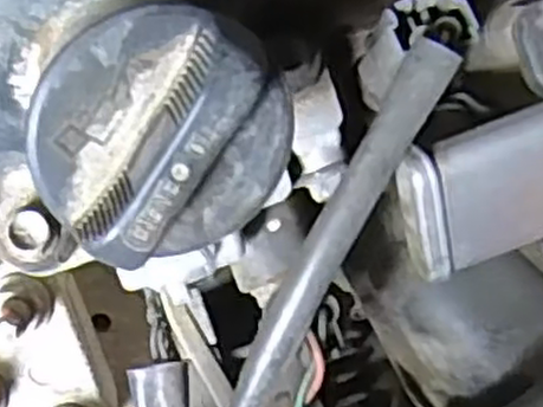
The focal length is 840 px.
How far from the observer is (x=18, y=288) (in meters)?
0.239

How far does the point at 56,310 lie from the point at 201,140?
0.132 metres

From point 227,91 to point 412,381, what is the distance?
0.127 m

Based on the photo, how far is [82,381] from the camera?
0.251 meters

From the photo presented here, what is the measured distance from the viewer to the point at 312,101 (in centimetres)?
21.4

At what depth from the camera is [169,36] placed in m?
0.140

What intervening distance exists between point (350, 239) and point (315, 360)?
2.9 centimetres

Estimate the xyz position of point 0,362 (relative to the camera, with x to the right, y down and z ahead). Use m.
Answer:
(-0.080, 0.047, 0.246)

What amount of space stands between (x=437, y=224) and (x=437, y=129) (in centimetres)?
2.1

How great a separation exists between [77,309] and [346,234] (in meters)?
0.106

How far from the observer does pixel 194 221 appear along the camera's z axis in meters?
0.157

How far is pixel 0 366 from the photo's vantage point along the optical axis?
24.6 cm

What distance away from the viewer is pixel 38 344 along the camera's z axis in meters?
0.247

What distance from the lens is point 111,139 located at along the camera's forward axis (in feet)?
0.475

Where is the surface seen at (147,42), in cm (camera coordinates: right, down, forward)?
(-2.1, -2.7, 13.9)

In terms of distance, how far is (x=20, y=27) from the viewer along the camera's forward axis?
0.155m

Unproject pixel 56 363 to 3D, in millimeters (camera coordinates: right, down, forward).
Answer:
(-64, 48, 249)
